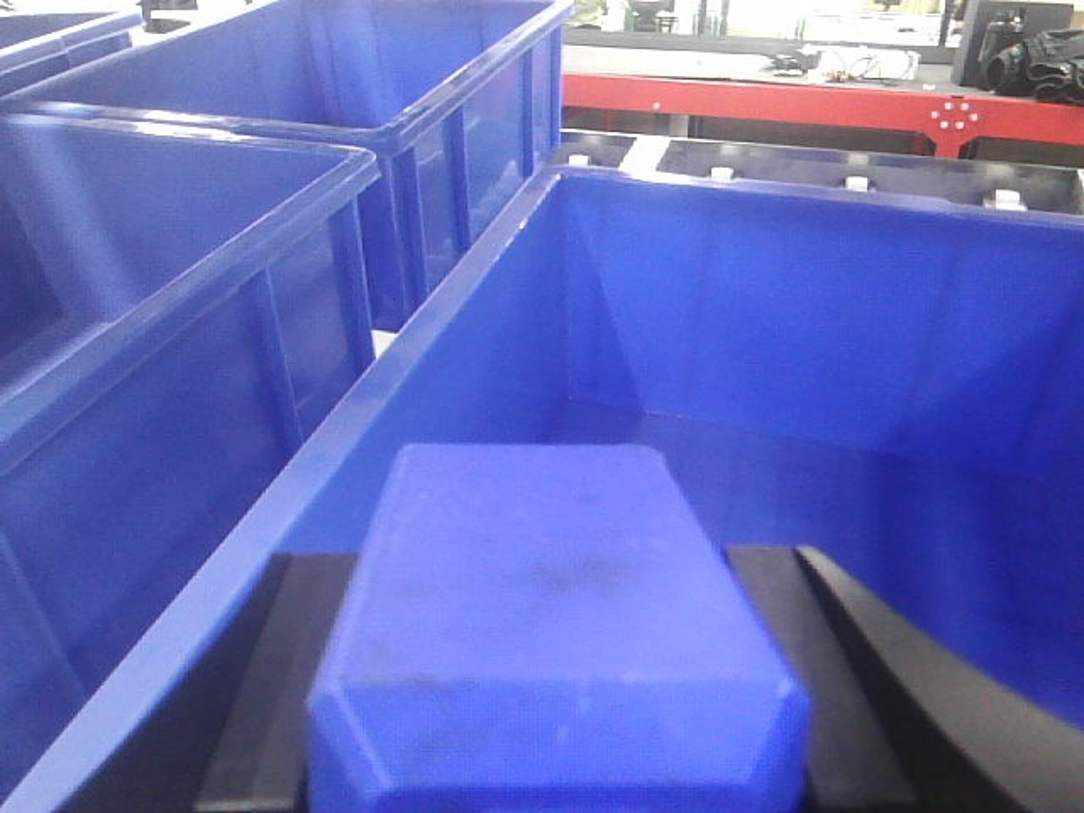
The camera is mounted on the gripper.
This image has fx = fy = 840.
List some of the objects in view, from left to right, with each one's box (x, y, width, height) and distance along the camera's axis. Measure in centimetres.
- blue plastic bin: [0, 117, 376, 677]; 39.1 cm
- blue plastic bin: [3, 169, 1081, 644]; 52.0 cm
- blue plastic bin: [17, 0, 554, 329]; 68.3 cm

